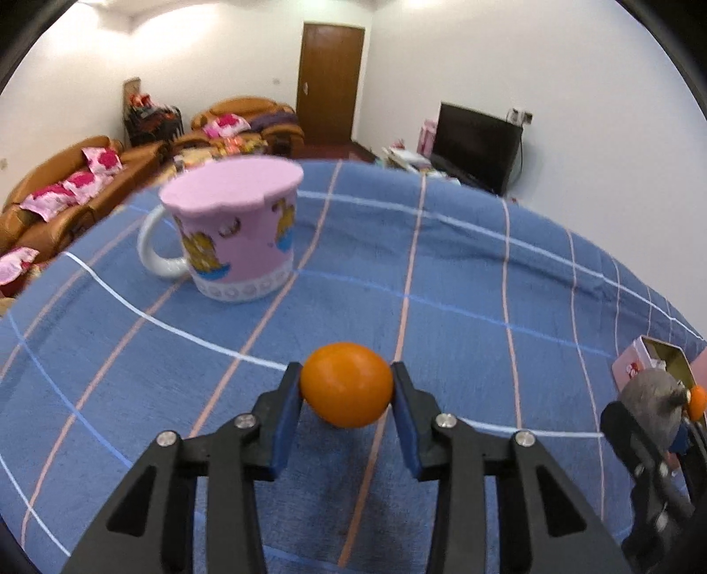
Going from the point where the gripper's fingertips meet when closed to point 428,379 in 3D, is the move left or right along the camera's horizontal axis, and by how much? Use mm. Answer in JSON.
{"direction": "right", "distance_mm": 50}

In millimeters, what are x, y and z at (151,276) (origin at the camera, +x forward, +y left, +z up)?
(186, 165, 22)

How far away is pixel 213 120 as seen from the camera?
97.57 inches

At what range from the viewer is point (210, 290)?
0.581 ft

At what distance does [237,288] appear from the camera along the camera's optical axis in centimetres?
17.6

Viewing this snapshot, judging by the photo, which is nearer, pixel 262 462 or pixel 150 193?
pixel 262 462

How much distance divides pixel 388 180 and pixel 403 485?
0.827ft

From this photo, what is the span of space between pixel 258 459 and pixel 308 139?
14.232 feet

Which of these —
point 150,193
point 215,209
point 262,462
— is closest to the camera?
point 262,462

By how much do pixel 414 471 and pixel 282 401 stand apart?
5.0 centimetres

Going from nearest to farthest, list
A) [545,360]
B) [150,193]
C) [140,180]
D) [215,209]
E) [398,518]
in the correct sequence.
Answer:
[398,518]
[215,209]
[545,360]
[150,193]
[140,180]

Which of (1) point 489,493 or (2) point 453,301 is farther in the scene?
(2) point 453,301

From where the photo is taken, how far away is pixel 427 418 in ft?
0.260

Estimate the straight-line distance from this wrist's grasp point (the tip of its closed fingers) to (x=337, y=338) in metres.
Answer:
0.042

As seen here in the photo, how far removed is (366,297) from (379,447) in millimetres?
109

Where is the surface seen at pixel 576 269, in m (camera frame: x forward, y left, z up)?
(0.210, -0.247, 0.035)

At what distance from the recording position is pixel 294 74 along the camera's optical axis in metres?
2.758

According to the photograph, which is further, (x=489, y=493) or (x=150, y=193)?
(x=150, y=193)

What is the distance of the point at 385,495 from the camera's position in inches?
4.07

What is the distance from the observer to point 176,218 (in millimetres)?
138

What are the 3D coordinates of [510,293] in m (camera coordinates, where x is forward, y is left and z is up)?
(0.215, -0.151, 0.008)

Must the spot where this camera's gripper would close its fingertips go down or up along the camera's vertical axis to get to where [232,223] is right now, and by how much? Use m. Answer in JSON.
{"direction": "up", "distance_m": 0.080}

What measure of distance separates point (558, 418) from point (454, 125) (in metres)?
1.919

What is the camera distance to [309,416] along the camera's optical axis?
0.129 meters

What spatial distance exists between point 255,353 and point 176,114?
13.504ft

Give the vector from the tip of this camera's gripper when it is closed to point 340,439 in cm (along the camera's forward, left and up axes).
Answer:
(-0.8, 0.2, -3.3)

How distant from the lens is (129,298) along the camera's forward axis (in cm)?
16.6
